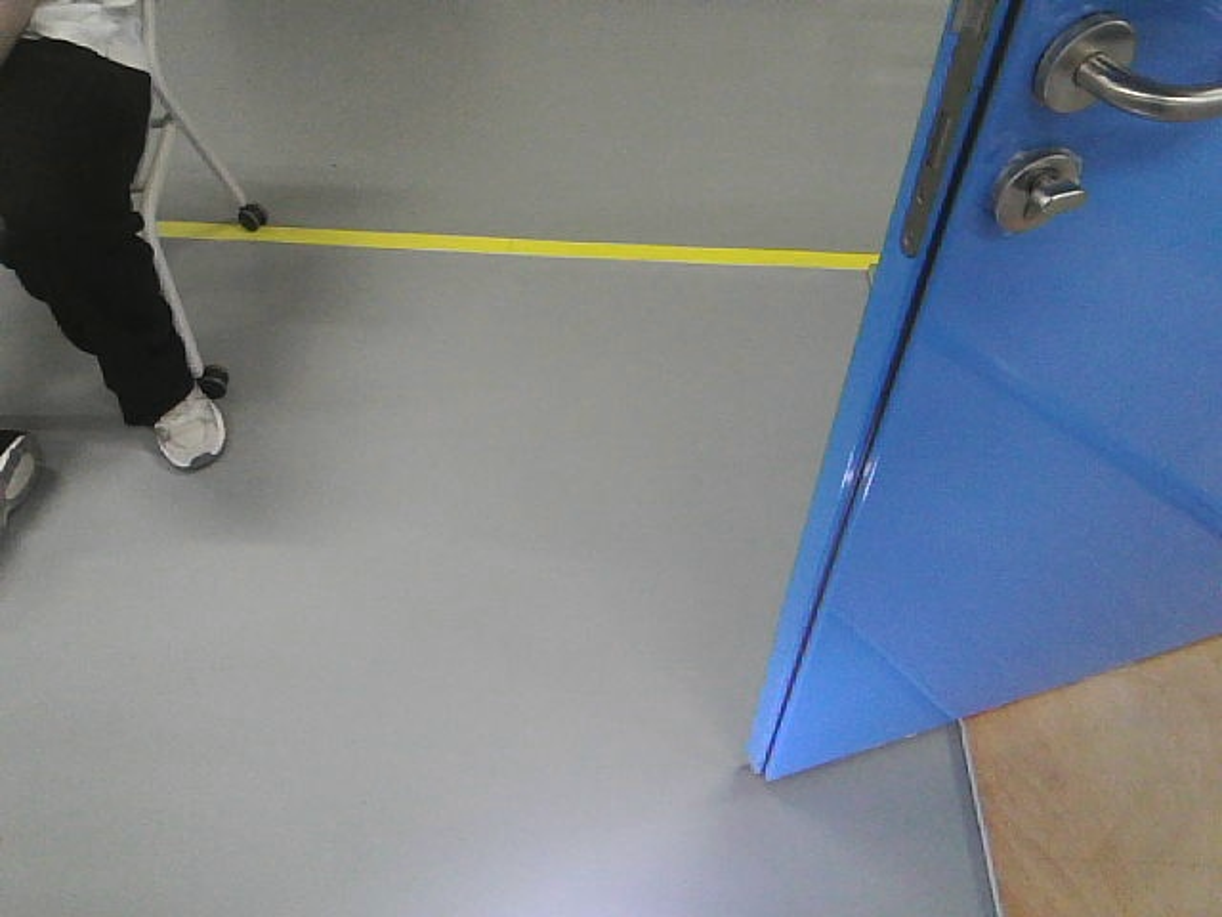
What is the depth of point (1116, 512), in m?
0.975
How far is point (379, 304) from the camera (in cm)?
196.2
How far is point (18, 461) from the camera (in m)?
1.551
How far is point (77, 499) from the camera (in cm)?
162.7
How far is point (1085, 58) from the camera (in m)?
0.500
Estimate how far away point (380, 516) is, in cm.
158.9
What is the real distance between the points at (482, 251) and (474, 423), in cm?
50.2
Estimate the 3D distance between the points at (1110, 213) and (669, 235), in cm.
152.1
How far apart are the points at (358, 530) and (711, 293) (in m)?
0.871
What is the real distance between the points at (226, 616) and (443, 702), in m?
0.396
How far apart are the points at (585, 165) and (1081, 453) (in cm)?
159.4
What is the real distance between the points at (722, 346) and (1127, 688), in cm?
89.9
